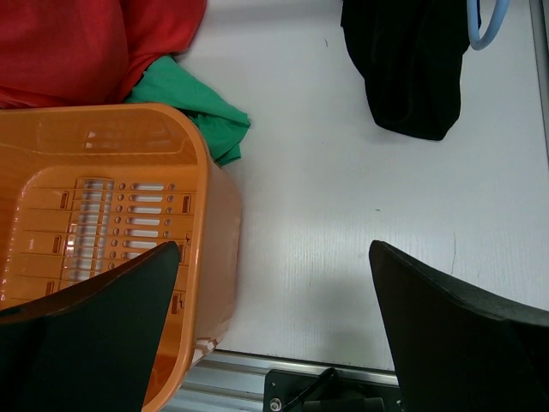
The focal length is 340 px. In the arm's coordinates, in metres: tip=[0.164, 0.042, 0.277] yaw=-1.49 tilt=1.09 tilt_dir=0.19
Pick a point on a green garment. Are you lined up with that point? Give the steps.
Green garment: pixel (166, 83)
Going straight down, the gripper lands at: (320, 267)
Offset right in the image ≈ -0.196 m
Offset up in the image ≈ 0.246 m
Image right, in the arm's axes = (cos(yaw), sin(yaw)) = (cos(-1.49), sin(-1.49)) = (0.081, -0.997)
Image up, in the arm's axes = (-sin(yaw), cos(yaw)) = (0.997, 0.081)
Move = offset right × image right + offset up × image up = -0.196 × (0.081, -0.997) + 0.246 × (0.997, 0.081) = (0.229, 0.215) m
Target = tip + move = (0.164, 0.042) + (0.229, 0.215) = (0.393, 0.257) m
Distance to move = √(0.229² + 0.215²) = 0.314 m
Lined up (within 0.02 m)? 0.314 ≥ 0.02, so no
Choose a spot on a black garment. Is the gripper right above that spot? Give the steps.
Black garment: pixel (407, 45)
Going straight down, the gripper lands at: (320, 267)
Offset right in the image ≈ 0.086 m
Offset up in the image ≈ 0.166 m
Image right, in the arm's axes = (cos(yaw), sin(yaw)) = (cos(-1.49), sin(-1.49)) = (0.081, -0.997)
Image up, in the arm's axes = (-sin(yaw), cos(yaw)) = (0.997, 0.081)
Move = offset right × image right + offset up × image up = 0.086 × (0.081, -0.997) + 0.166 × (0.997, 0.081) = (0.172, -0.072) m
Target = tip + move = (0.164, 0.042) + (0.172, -0.072) = (0.336, -0.030) m
Distance to move = √(0.172² + (-0.072)²) = 0.186 m
Lined up (within 0.02 m)? 0.186 ≥ 0.02, so no
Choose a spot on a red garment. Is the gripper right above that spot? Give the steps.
Red garment: pixel (75, 51)
Going straight down, the gripper lands at: (320, 267)
Offset right in the image ≈ -0.236 m
Offset up in the image ≈ 0.219 m
Image right, in the arm's axes = (cos(yaw), sin(yaw)) = (cos(-1.49), sin(-1.49)) = (0.081, -0.997)
Image up, in the arm's axes = (-sin(yaw), cos(yaw)) = (0.997, 0.081)
Move = offset right × image right + offset up × image up = -0.236 × (0.081, -0.997) + 0.219 × (0.997, 0.081) = (0.199, 0.253) m
Target = tip + move = (0.164, 0.042) + (0.199, 0.253) = (0.363, 0.295) m
Distance to move = √(0.199² + 0.253²) = 0.322 m
Lined up (within 0.02 m)? 0.322 ≥ 0.02, so no
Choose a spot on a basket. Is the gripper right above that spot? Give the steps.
Basket: pixel (105, 182)
Going straight down, the gripper lands at: (320, 267)
Offset right in the image ≈ -0.297 m
Offset up in the image ≈ 0.120 m
Image right, in the arm's axes = (cos(yaw), sin(yaw)) = (cos(-1.49), sin(-1.49)) = (0.081, -0.997)
Image up, in the arm's axes = (-sin(yaw), cos(yaw)) = (0.997, 0.081)
Move = offset right × image right + offset up × image up = -0.297 × (0.081, -0.997) + 0.120 × (0.997, 0.081) = (0.096, 0.306) m
Target = tip + move = (0.164, 0.042) + (0.096, 0.306) = (0.260, 0.348) m
Distance to move = √(0.096² + 0.306²) = 0.321 m
Lined up (within 0.02 m)? 0.321 ≥ 0.02, so no
